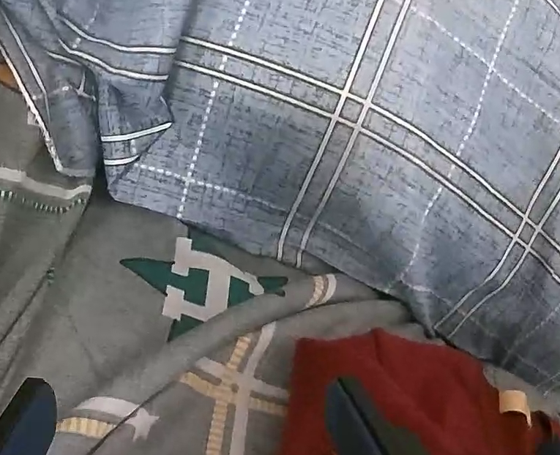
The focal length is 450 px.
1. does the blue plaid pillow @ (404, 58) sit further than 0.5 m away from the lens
no
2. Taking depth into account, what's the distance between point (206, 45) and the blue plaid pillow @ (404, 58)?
about 0.117 m
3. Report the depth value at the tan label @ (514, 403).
about 0.290 m
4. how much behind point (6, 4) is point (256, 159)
about 0.093 m
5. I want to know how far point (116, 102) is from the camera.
about 0.247 m
